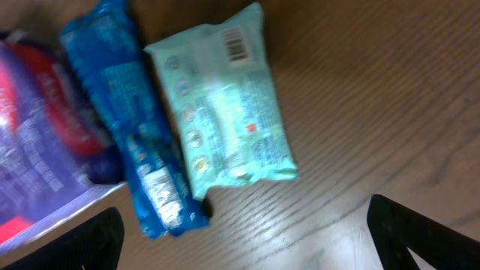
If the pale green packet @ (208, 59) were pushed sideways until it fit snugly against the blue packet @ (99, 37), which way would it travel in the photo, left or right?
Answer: left
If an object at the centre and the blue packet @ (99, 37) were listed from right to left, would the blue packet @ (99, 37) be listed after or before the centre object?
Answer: after
